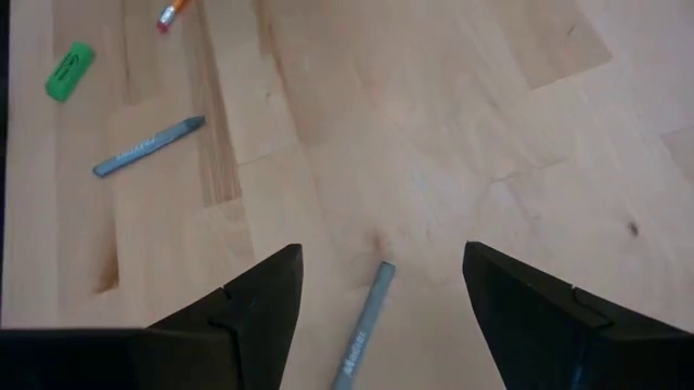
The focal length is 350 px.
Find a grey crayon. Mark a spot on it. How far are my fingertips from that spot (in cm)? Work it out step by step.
Where the fingertips would meet: pixel (382, 256), depth ≈ 10.9 cm
Grey crayon: pixel (179, 130), depth ≈ 24.1 cm
Ahead = object depth - fingertip depth = 24.1 - 10.9 = 13.2 cm
Right of the fingertips ≈ -12.7 cm
Down from the fingertips ≈ -6.4 cm
Distance = √(ahead² + right² + down²) = √(13.2² + (-12.7)² + (-6.4)²) = 19.4 cm
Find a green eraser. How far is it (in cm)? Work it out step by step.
Pixel: (63, 79)
Opposite edges: (51, 97), (87, 45)
Size in pixels = √((87 - 51)² + (97 - 45)²) = 63 px
Real size ≈ 5.0 cm
Depth = focal length × real size / size in pixels = 350 × 5.0 / 63 = 27.8 cm
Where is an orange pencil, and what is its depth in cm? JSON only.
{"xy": [163, 27], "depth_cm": 27.2}
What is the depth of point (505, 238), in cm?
18.6
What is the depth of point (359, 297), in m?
0.193
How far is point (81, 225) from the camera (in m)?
0.242
